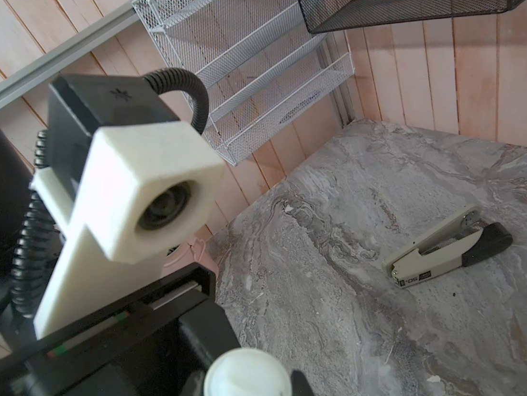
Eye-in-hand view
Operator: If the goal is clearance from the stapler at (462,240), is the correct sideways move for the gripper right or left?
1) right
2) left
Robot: 2) left
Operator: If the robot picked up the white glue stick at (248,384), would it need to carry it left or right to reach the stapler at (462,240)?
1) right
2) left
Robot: 1) right
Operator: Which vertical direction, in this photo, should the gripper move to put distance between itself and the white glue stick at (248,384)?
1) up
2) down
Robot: 2) down
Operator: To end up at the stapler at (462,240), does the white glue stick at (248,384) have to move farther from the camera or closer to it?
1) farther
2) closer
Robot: 1) farther
